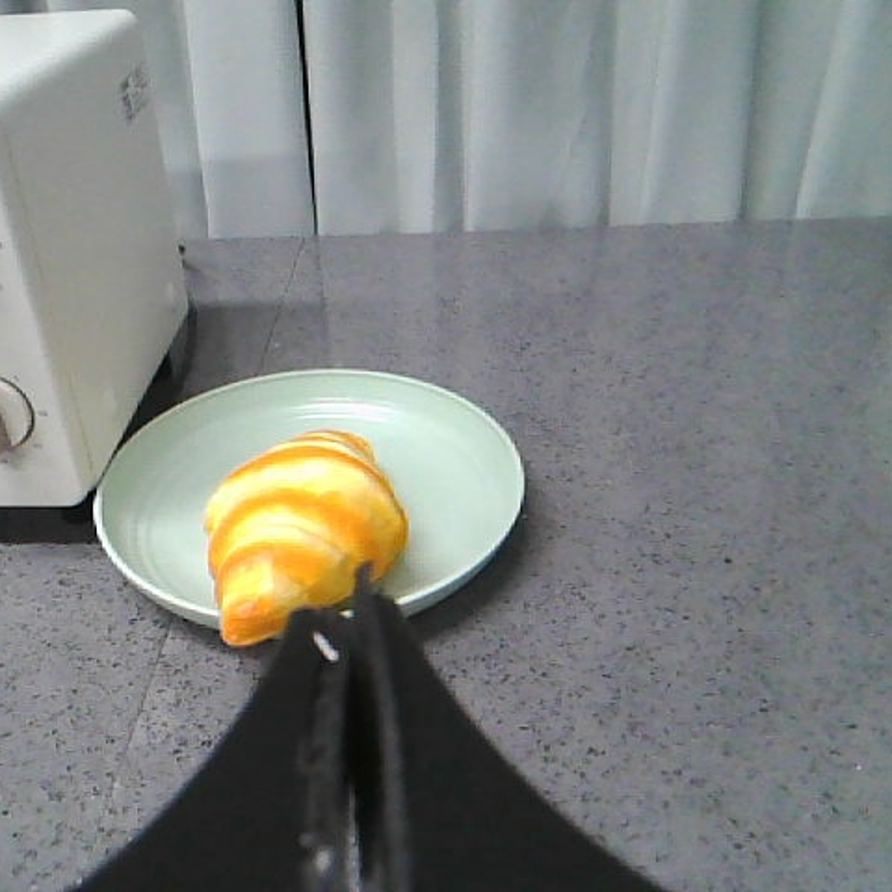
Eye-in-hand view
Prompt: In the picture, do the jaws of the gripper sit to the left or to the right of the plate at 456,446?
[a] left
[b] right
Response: a

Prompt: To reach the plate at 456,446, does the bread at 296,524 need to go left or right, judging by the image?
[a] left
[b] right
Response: b

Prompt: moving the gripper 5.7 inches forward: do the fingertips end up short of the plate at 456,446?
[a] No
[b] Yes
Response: b

